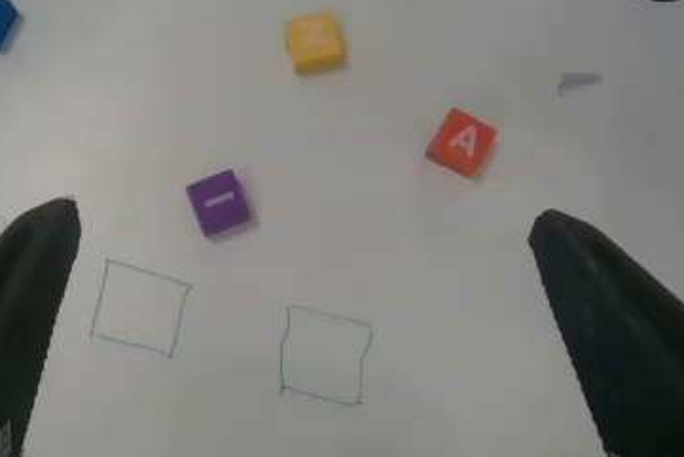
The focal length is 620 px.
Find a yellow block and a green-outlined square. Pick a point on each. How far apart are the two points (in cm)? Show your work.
Yellow block: at (313, 36), depth ≈ 37.3 cm
Green-outlined square: at (141, 298), depth ≈ 36.3 cm
Difference across the image ≈ 18.8 cm
Depth difference = 37.3 − 36.3 = 1.0 cm
Total distance = √(difference across the image² + depth difference²) = √(18.8² + 1.0²) = 18.8 cm
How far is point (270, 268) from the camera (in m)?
0.366
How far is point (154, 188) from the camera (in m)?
0.374
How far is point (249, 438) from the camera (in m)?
0.350
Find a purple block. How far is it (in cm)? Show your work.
Pixel: (216, 196)
Edges: (209, 177), (229, 228)
Apparent span = √((229 − 209)² + (228 − 177)²) = 55 px
Real span ≈ 3.2 cm
Depth = focal length × real span ÷ apparent span = 620 × 3.2 ÷ 55 = 36.1 cm
